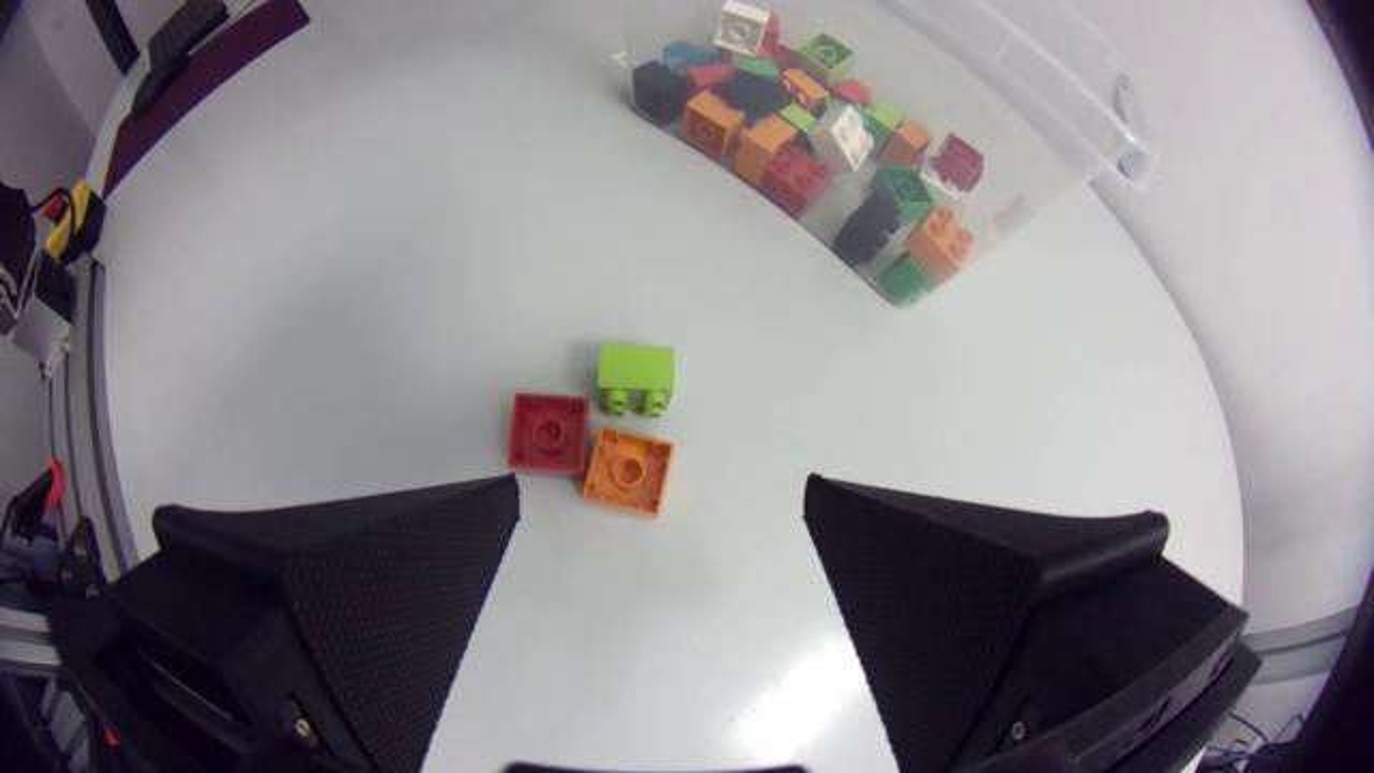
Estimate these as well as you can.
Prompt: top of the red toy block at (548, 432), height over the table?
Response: 2.4 centimeters

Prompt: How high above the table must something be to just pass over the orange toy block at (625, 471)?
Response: 2.4 centimeters

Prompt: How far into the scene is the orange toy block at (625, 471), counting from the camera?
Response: 19.8 centimeters

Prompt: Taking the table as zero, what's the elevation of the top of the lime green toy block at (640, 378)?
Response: 3.2 centimeters

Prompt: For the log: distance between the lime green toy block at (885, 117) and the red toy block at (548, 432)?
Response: 20.0 centimeters

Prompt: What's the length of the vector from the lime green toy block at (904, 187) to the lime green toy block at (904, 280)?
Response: 6.1 centimeters

